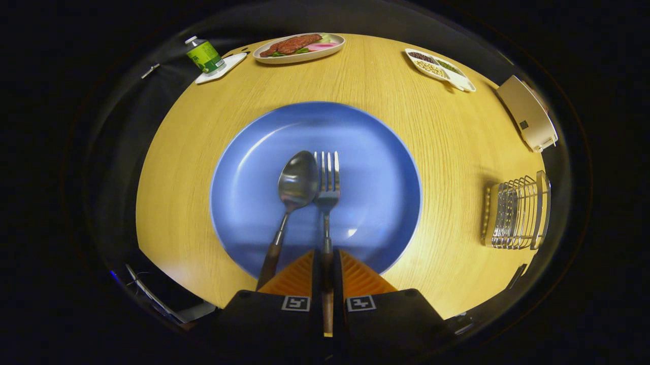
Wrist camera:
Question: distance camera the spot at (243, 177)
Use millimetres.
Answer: The depth is 168 millimetres.

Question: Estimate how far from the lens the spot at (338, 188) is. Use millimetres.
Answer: It's roughly 160 millimetres from the lens.

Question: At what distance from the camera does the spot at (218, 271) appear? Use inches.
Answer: It's 6.4 inches away.

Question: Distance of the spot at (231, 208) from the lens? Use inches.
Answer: 6.3 inches from the camera.

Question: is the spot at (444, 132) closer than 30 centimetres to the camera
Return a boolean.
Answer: true

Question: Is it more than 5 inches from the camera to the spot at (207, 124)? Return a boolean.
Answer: true

